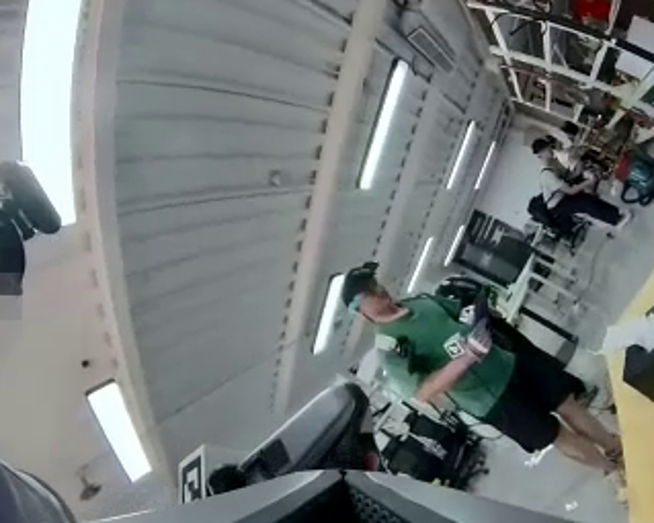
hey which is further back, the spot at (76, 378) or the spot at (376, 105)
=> The spot at (376, 105) is further away.
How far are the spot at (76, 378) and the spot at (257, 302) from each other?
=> Best guess: 5.6 feet.
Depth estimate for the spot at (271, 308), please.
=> 10.7 feet or so.
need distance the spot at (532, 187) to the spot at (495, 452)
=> About 13.6 feet apart.
